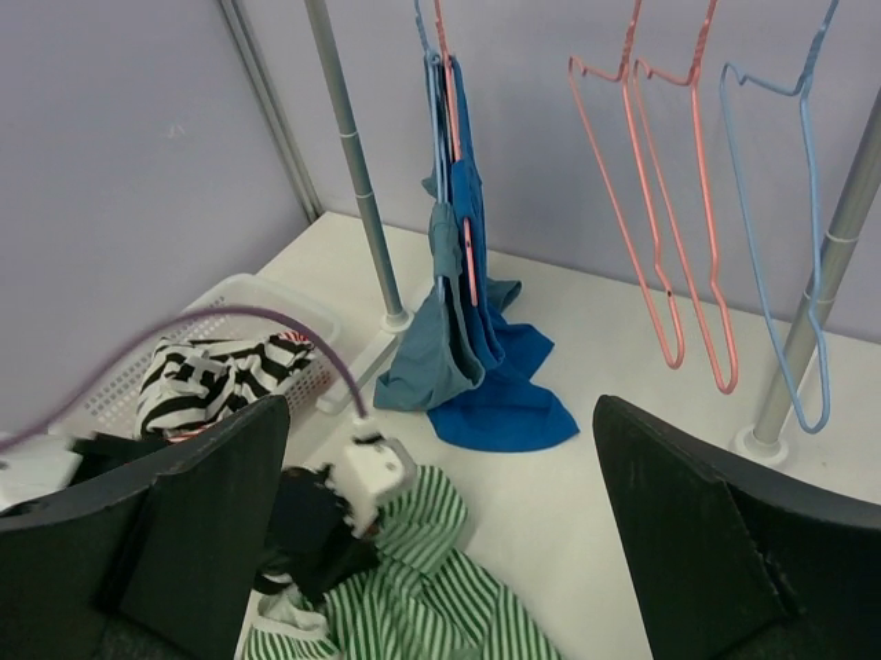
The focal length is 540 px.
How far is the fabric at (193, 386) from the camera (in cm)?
72.0
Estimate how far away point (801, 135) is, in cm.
58.4
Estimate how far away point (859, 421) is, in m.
0.63
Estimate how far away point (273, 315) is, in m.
0.84
